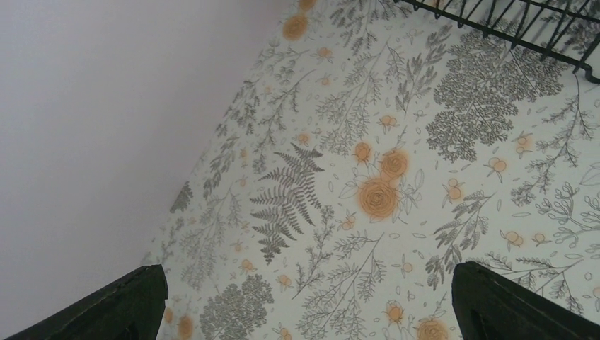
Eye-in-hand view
[INFO] end effector lateral offset to the dish rack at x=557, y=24 (centimetres; positive means right): 24
[INFO] wrist-cam vertical offset from the tool axis to the dish rack (centimetres; positive means up): 7
